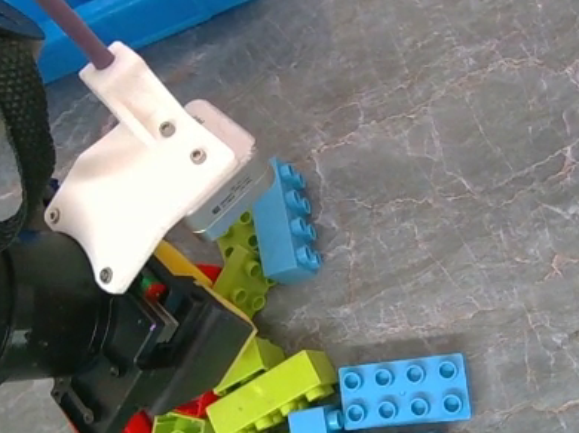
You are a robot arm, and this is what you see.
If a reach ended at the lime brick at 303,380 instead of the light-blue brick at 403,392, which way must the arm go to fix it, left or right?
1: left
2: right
2
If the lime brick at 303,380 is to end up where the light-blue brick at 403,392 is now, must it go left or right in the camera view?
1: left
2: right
2
